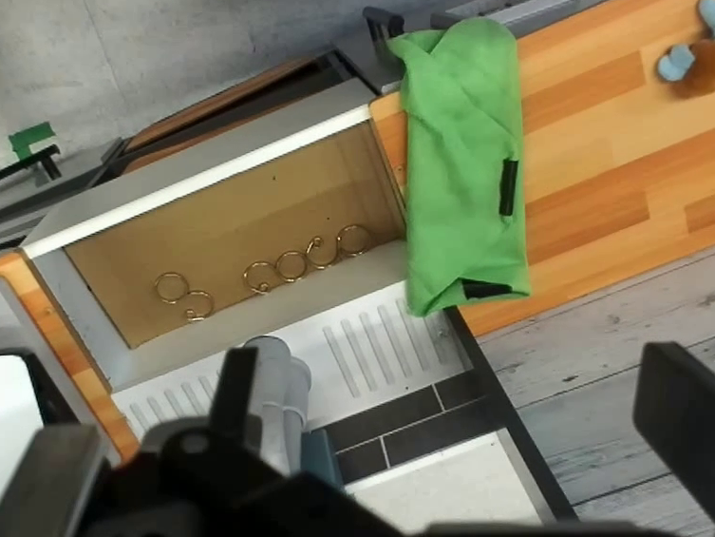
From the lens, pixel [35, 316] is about 25 inches away.
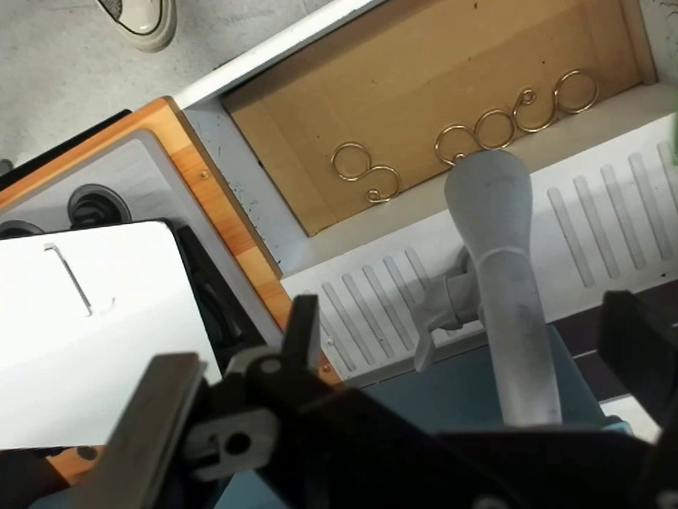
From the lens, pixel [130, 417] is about 4 inches away.
